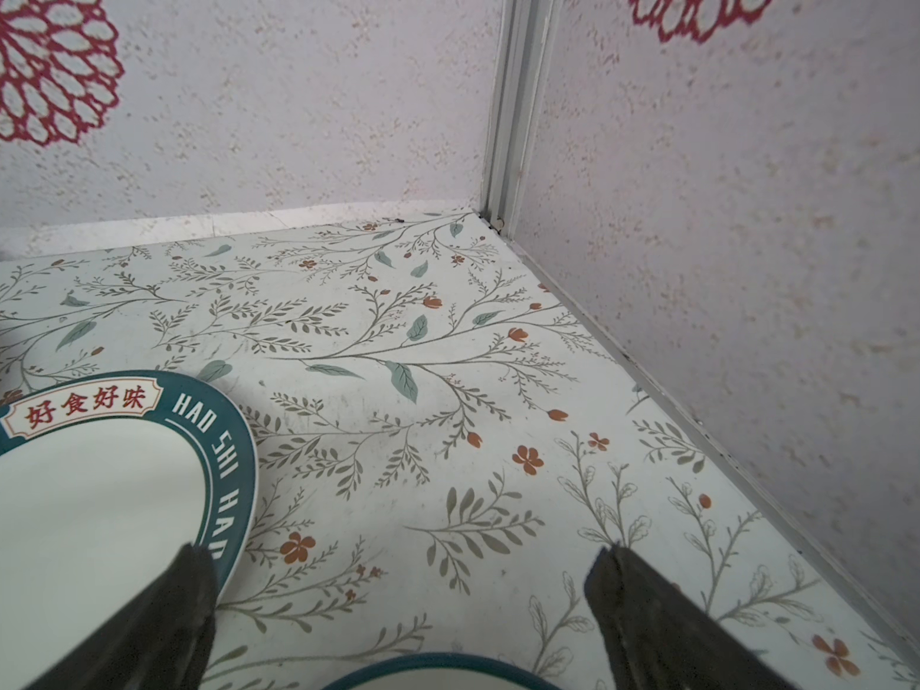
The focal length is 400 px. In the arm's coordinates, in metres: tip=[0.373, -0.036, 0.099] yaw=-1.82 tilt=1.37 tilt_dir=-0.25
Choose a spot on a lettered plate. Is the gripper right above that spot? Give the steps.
Lettered plate: at (33, 517)
Spot straight below the gripper: (409, 669)
Error right in the image ≈ -0.178 m
Error up in the image ≈ 0.059 m
Image right, in the arm's axes = (cos(yaw), sin(yaw)) = (cos(-1.82), sin(-1.82)) = (-0.247, -0.969)
Image up, in the arm's axes = (-sin(yaw), cos(yaw)) = (0.969, -0.247)
Move = error right · image right + error up · image up = -0.178 · (-0.247, -0.969) + 0.059 · (0.969, -0.247) = (0.101, 0.158) m
New position = tip + move = (0.373, -0.036) + (0.101, 0.158) = (0.474, 0.122) m
Distance to move = √(0.101² + 0.158²) = 0.188 m
Lined up (within 0.02 m)? 0.188 ≥ 0.02, so no
